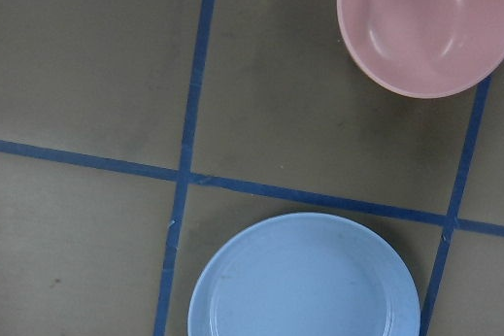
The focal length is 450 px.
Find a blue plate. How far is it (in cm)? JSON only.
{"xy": [303, 320], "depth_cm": 41.2}
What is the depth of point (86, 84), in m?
0.37
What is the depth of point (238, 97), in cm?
37.8
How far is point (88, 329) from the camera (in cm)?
40.9
